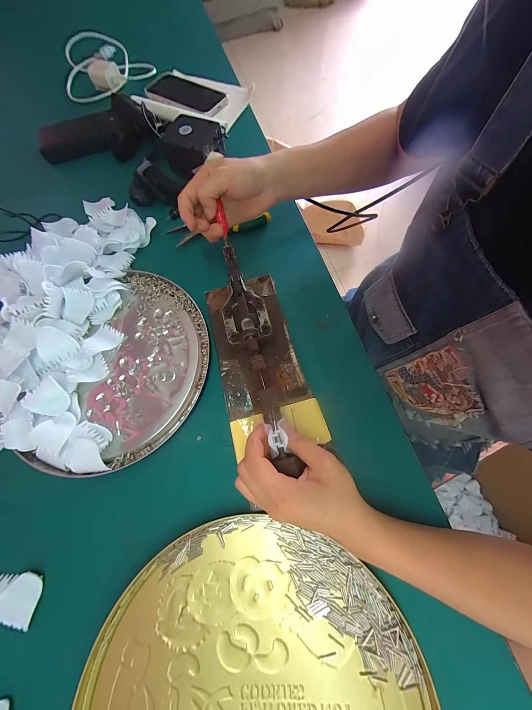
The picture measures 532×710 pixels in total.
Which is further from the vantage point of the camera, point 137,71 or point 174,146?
point 137,71

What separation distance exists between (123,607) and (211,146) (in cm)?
60.1

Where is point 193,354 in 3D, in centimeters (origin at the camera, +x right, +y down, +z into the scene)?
(-9.4, 0.0, 31.6)

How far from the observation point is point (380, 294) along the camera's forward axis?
333 millimetres

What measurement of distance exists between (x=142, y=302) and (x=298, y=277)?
0.226m

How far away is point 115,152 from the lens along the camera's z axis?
456mm

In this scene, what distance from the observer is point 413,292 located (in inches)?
11.03

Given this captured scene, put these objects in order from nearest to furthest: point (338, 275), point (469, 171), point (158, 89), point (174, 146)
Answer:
point (469, 171), point (174, 146), point (158, 89), point (338, 275)

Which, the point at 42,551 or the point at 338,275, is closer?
the point at 42,551

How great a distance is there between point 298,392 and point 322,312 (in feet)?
0.387

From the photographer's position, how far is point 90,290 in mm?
320

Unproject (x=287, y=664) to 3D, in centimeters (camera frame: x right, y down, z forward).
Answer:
(2.0, 27.8, 21.8)

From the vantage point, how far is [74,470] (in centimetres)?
27.3

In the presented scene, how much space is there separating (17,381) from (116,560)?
0.770 ft

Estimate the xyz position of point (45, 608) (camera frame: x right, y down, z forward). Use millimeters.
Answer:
(-220, 253, 242)

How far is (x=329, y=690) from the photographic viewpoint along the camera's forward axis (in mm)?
212

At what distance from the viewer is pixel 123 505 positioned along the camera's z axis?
27.1 cm

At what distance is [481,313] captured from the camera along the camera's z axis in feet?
0.716

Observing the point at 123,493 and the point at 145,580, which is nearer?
the point at 145,580

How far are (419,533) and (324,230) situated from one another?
128.1 centimetres

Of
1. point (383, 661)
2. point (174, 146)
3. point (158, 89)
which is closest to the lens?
point (383, 661)

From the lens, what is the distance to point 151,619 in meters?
0.231

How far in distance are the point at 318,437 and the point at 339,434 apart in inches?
1.05
